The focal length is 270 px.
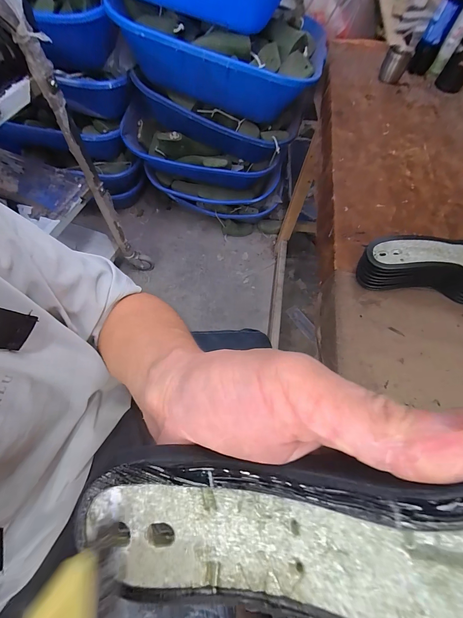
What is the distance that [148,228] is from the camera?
4.376 ft

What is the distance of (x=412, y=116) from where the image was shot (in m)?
0.641

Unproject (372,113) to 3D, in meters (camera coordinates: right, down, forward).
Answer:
(0.332, -0.461, 0.631)

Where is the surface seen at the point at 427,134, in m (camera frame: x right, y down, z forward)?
(0.449, -0.398, 0.611)

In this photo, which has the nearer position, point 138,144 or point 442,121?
point 442,121

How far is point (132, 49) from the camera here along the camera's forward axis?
754mm

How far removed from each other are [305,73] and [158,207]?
2.988 feet

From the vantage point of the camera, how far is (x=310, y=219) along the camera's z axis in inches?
43.57

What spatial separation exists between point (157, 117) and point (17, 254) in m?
0.966

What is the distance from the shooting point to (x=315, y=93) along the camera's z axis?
74.5 centimetres

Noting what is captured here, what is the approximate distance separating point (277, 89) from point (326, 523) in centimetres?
90.2

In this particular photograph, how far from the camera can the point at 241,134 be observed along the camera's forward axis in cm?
85.2

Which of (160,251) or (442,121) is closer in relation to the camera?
(442,121)

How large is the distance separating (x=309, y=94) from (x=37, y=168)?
2.789 feet

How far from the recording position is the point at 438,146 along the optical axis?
0.592 metres

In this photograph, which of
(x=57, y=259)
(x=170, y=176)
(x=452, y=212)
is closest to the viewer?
(x=57, y=259)

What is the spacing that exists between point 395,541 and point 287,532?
1.28 inches

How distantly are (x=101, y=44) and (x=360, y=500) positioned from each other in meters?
1.192

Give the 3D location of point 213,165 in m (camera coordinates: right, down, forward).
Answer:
(-0.065, -0.512, 0.954)

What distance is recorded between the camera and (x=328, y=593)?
0.083 m

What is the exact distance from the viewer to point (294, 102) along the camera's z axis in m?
0.770

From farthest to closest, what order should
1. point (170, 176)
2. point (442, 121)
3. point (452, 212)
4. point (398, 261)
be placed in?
point (170, 176) → point (442, 121) → point (452, 212) → point (398, 261)

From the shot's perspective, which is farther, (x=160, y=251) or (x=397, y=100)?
(x=160, y=251)
